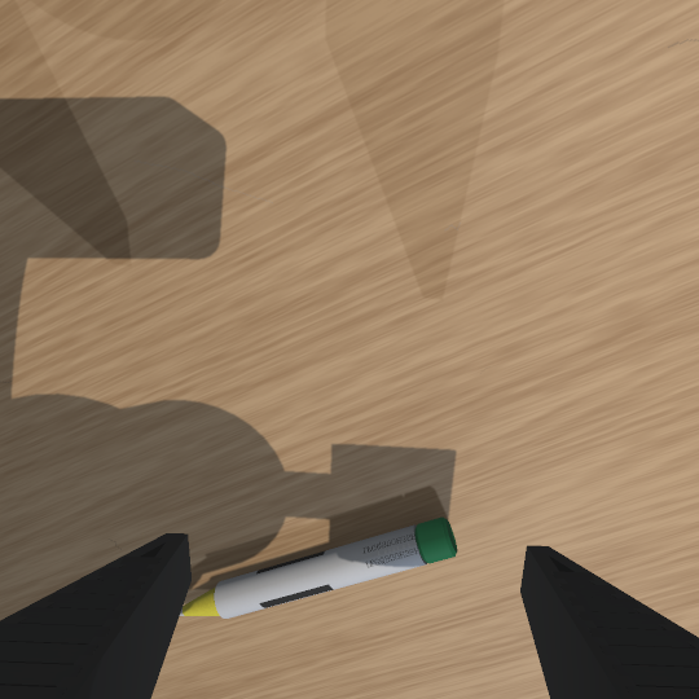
* **tool-frame planar TCP move to the marker (inches):** left 0.4, down 1.5
* **left-right and up-down from the gripper's centerline to point (106,246) (inches):** left 2.8, up 2.4
* **point (38,452) sideways distance from gripper (inches):** left 4.1
* **the marker forward distance from tips along the approach axis (inches):** 1.7
* **point (106,246) ahead of fingertips along the approach axis (inches):** 2.1
